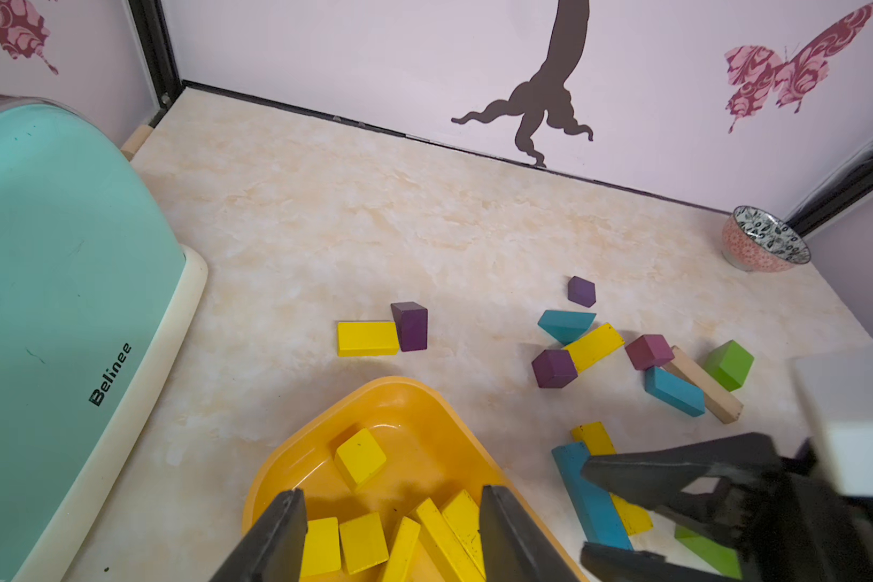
The yellow bar at (593, 345): nearer than 68 centimeters to the end effector's fingertips?
(A) No (B) Yes
(B)

